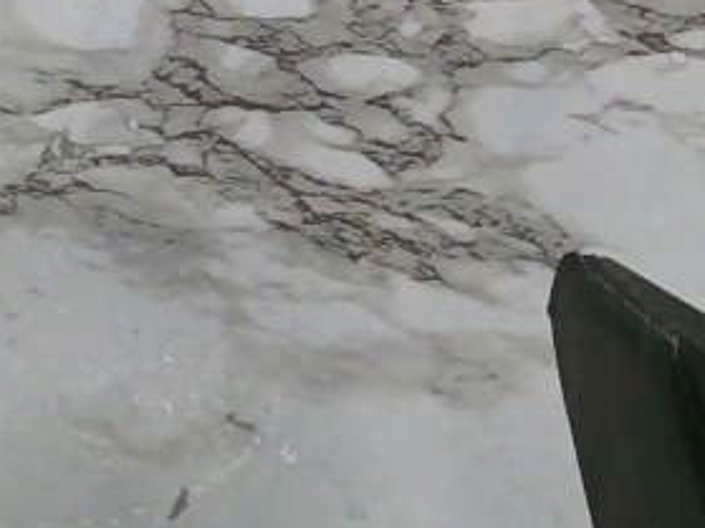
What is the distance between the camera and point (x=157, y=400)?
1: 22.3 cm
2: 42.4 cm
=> 1
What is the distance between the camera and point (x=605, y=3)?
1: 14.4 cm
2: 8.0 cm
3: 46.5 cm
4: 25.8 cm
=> 4
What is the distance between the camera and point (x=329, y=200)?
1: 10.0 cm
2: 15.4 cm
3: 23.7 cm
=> 3
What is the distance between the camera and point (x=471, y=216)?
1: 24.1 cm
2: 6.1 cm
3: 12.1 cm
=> 1
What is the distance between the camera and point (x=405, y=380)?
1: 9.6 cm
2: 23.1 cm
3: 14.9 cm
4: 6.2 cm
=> 2
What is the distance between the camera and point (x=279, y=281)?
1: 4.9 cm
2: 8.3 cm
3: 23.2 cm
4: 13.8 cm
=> 3
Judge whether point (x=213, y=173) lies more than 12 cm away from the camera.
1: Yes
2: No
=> 1
